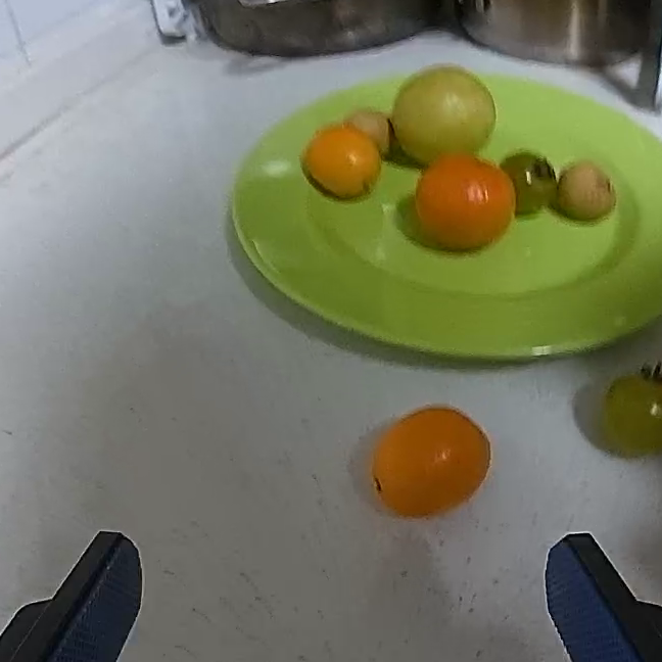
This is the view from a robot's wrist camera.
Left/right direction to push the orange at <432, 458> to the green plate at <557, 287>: right.
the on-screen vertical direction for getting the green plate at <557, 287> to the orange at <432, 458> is down
